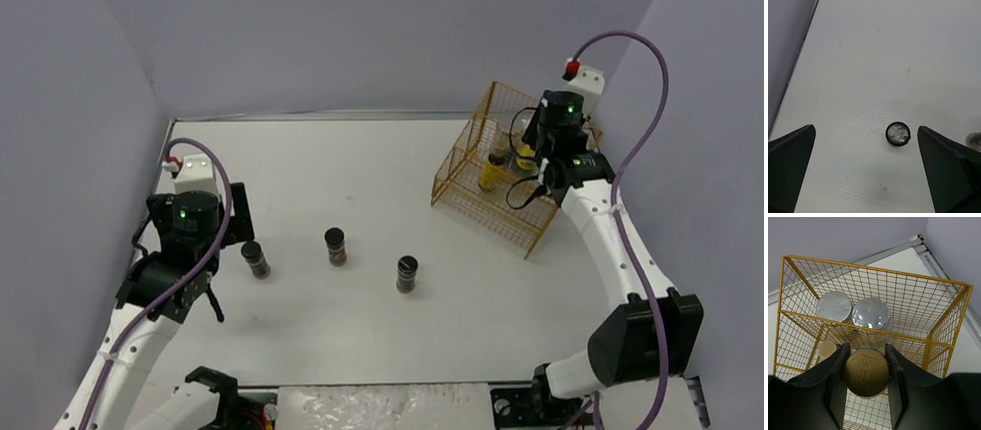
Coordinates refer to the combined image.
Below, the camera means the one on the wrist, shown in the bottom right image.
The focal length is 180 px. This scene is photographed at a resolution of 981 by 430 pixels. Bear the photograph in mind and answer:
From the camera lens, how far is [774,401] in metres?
0.038

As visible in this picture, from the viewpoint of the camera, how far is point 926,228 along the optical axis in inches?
20.97

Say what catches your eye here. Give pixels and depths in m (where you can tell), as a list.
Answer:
- brown-capped yellow jar (866, 372): 0.104 m
- gold wire rack (873, 269)

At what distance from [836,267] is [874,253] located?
0.410ft

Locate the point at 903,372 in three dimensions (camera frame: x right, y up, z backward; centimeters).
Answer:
(1.4, -2.3, -8.4)

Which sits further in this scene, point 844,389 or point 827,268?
point 827,268

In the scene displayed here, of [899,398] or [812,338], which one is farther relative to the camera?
[812,338]

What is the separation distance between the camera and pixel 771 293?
1.673ft

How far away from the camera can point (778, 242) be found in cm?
38.6

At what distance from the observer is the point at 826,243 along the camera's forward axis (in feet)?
1.451

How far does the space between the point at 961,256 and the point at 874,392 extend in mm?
453

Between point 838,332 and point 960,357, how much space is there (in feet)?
0.942

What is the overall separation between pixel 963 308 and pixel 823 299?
0.648 feet

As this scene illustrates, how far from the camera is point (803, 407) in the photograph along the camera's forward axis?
52mm

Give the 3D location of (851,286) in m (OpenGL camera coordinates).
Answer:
(-0.066, 0.104, -0.493)

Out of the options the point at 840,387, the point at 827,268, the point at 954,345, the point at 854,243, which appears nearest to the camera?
the point at 840,387

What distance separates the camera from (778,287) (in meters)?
0.511

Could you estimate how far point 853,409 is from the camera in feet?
1.263
